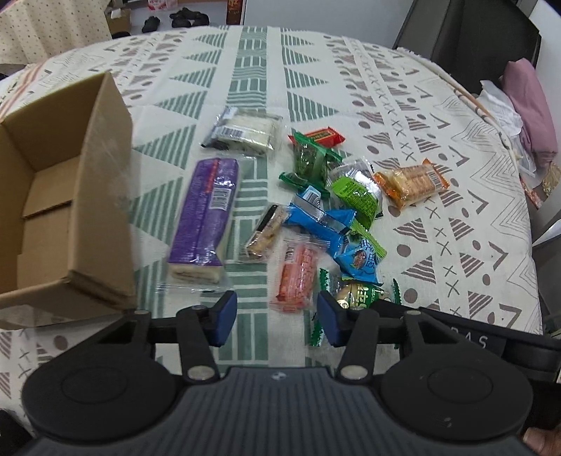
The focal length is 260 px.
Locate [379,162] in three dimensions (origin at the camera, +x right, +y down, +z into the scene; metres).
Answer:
(0.119, -0.083, 0.283)

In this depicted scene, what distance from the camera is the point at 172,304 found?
184 mm

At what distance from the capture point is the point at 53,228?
0.597 ft

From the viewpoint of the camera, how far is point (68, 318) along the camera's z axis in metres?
0.130

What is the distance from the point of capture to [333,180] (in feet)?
0.785

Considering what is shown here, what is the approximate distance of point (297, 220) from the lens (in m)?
0.213

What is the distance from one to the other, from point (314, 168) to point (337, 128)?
0.114m

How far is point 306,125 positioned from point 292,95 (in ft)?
0.201

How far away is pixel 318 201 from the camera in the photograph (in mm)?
217

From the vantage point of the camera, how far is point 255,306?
19.4cm

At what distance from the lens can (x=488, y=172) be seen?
300mm

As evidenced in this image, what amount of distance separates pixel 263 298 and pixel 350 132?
8.97 inches

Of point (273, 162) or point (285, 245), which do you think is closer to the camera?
point (285, 245)

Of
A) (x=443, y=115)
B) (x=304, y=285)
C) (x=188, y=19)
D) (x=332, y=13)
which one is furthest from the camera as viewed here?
(x=188, y=19)

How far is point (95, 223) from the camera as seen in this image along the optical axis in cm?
12.4

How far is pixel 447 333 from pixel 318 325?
12.1cm

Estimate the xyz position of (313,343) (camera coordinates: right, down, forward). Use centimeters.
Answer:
(2.7, 8.1, 18.1)

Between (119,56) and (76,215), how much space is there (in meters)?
0.482

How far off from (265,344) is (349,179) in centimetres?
15.4

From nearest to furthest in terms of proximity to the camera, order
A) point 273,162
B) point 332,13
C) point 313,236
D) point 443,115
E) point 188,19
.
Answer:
point 313,236 → point 273,162 → point 443,115 → point 332,13 → point 188,19

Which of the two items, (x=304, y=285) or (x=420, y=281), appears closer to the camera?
(x=304, y=285)

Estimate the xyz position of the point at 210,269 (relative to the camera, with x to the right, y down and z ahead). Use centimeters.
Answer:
(-4.7, 2.5, 17.9)

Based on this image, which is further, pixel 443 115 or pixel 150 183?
pixel 443 115
